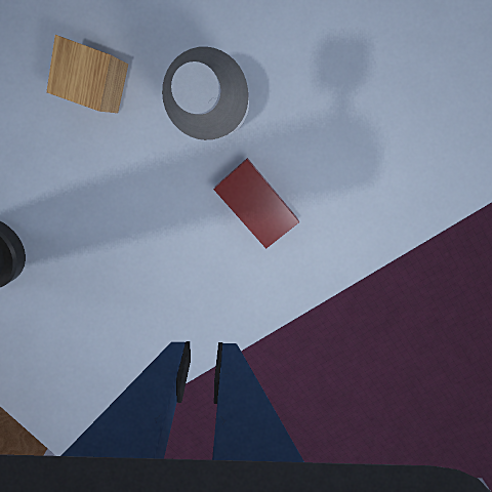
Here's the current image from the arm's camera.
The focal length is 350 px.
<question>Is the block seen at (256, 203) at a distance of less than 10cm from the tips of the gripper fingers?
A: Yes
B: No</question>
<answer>B</answer>
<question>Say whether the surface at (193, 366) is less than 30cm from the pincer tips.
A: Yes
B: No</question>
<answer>B</answer>
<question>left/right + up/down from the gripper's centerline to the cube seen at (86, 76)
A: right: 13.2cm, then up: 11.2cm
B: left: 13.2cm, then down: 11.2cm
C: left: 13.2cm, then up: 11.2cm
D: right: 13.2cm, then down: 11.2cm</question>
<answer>C</answer>
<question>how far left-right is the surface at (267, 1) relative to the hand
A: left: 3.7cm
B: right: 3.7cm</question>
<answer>B</answer>
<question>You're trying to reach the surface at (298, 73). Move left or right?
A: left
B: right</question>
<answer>B</answer>
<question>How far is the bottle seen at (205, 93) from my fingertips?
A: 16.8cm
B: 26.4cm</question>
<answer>A</answer>
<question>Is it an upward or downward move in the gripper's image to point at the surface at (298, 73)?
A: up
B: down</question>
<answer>A</answer>
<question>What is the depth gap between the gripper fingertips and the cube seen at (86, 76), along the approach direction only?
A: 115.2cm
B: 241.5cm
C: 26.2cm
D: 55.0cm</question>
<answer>C</answer>
